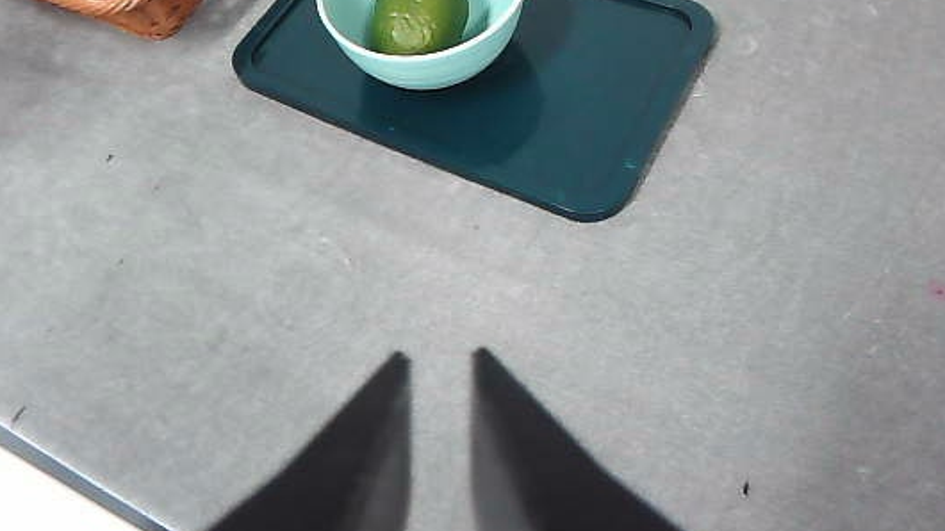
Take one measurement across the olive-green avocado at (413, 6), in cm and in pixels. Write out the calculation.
Real size ≈ 5.5 cm
Edges: (375, 0), (468, 17)
Size in the image = √((468 − 375)² + (17 − 0)²) = 95 px
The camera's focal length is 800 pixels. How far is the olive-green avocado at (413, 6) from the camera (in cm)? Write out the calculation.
Depth = focal length × real size ÷ size in the image = 800 × 5.5 ÷ 95 = 46.3 cm
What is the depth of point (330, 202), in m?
0.448
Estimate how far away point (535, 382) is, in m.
0.376
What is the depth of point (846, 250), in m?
0.388
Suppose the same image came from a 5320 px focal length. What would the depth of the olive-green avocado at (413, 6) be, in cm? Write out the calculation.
Depth = focal length × real size ÷ size in the image = 5320 × 5.5 ÷ 95 = 308.0 cm
